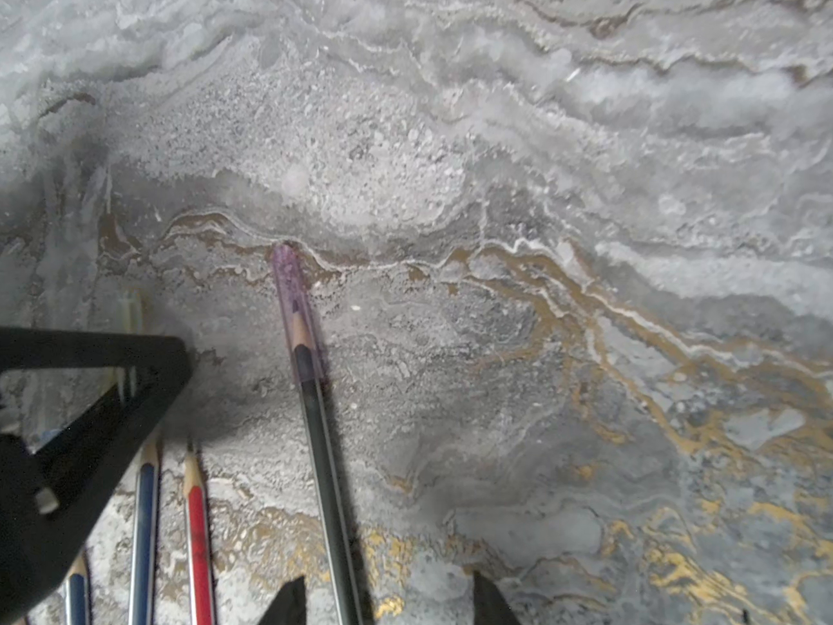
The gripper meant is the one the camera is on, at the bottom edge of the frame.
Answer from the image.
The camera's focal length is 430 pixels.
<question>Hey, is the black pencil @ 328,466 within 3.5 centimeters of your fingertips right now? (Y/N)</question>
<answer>N</answer>
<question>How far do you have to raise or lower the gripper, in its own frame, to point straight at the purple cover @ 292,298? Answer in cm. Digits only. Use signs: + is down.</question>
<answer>-3.7</answer>
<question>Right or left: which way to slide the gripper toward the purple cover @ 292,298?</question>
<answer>left</answer>
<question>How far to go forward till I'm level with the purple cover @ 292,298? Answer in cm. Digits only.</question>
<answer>8.7</answer>
